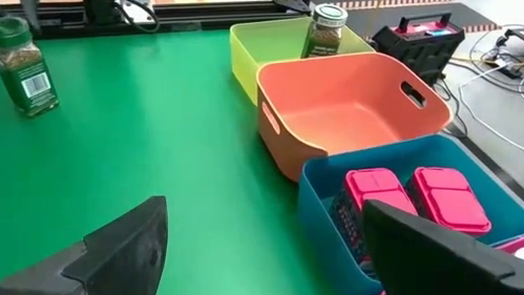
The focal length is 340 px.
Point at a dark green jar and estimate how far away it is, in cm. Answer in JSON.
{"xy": [21, 65], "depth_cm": 37.8}
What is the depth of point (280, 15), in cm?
67.2
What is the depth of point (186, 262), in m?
0.317
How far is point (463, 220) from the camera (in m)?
0.272
